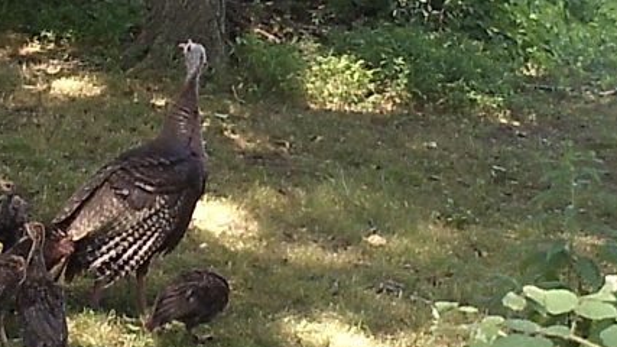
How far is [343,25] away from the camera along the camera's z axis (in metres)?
11.4

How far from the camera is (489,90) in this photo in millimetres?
10446

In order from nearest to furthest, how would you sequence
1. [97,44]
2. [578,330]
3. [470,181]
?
[578,330]
[470,181]
[97,44]

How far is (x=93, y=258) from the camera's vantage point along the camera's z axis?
19.0ft

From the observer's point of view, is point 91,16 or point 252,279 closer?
point 252,279

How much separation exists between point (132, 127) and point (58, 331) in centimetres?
362

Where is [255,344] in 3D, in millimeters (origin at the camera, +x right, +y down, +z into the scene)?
(-236, 751, 5897)

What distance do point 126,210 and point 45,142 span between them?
263 centimetres

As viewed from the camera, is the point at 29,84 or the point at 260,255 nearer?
the point at 260,255

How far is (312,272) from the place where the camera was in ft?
22.5

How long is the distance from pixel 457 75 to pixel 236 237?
379cm

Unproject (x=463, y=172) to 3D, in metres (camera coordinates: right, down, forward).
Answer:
(1.00, -0.01, 8.75)

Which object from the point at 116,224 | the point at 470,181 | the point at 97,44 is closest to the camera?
the point at 116,224

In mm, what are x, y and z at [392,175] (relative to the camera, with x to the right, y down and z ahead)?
(527, 13, 8499)

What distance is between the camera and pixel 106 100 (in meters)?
9.33

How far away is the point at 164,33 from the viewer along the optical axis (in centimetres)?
1022

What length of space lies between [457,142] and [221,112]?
5.46 ft

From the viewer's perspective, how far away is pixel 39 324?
207 inches

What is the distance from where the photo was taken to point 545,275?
362 centimetres

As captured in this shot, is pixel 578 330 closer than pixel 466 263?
Yes

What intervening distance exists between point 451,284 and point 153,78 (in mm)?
3836

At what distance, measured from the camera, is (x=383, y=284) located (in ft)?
22.2

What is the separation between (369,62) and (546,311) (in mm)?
7683
